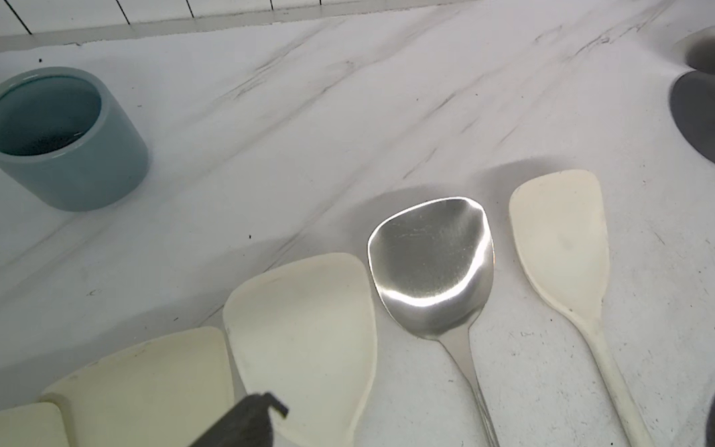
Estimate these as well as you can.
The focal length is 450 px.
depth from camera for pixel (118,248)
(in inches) ~15.4 inches
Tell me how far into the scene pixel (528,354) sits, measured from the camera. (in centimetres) ~35.1 centimetres
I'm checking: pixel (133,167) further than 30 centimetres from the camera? yep
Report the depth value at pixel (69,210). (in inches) ~15.3 inches
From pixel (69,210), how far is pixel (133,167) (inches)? ~1.9 inches
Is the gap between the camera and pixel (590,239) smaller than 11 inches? nope
